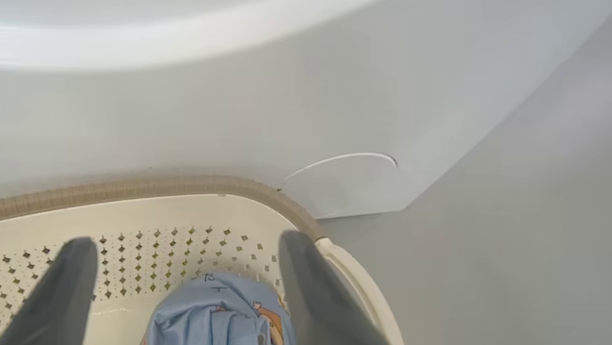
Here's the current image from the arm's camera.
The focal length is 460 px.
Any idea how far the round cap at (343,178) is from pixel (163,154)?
16.2 centimetres.
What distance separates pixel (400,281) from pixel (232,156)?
21.5 centimetres.
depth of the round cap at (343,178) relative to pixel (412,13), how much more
14.5 centimetres.
